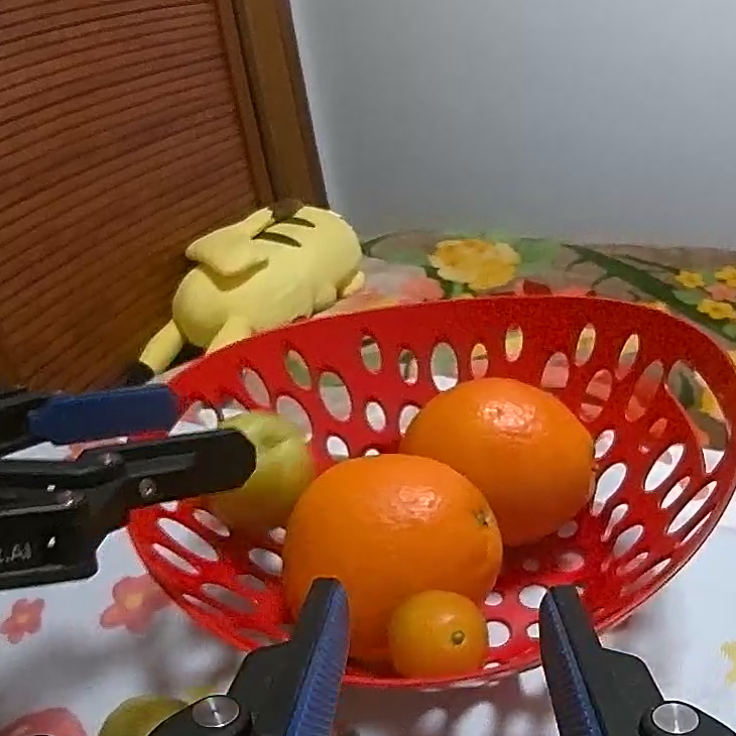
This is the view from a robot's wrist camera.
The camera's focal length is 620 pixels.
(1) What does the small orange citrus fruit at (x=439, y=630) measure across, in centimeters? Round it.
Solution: 3 cm
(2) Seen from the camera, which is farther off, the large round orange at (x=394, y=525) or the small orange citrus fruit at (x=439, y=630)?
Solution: the large round orange
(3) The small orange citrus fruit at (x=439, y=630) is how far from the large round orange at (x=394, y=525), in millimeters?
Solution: 45 mm
